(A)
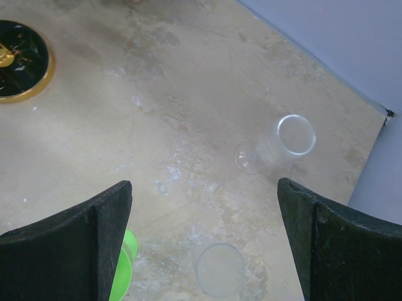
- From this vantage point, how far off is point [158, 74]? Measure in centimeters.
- 50.9 cm
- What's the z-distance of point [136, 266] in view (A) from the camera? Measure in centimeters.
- 43.2 cm
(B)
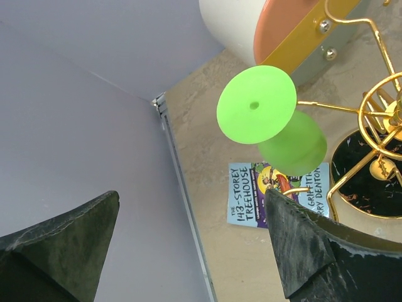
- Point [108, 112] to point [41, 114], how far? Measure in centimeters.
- 17.0 cm
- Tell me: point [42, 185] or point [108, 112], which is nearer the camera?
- Point [42, 185]
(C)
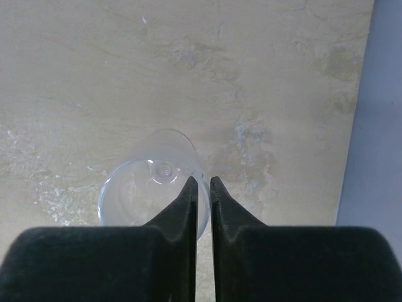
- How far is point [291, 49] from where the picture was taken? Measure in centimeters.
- 31.3 cm
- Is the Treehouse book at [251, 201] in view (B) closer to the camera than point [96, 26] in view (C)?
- No
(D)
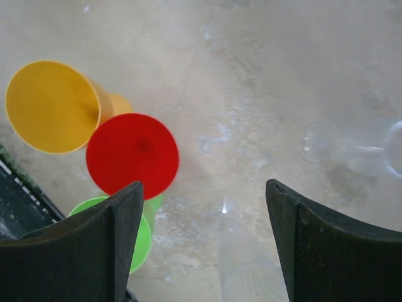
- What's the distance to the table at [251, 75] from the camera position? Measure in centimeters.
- 39.8 cm
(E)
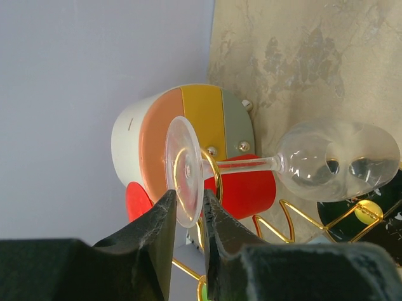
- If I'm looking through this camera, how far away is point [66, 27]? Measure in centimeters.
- 44.6 cm
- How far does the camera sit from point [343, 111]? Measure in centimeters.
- 36.6 cm
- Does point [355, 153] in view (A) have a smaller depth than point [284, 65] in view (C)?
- No
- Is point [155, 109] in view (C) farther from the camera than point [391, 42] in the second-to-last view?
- No
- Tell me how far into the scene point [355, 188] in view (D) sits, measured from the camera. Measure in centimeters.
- 43.0 cm
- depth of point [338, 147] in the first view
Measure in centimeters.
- 56.3 cm
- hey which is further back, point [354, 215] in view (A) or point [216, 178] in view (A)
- Point [216, 178] in view (A)
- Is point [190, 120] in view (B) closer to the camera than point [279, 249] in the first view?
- No
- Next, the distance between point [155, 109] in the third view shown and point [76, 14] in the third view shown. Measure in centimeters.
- 13.7 cm
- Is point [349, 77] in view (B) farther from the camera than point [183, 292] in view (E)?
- No
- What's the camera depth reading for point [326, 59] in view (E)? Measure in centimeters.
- 37.6 cm
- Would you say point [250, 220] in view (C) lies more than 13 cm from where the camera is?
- No
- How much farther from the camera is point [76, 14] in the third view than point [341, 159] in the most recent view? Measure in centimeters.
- 10.2 cm
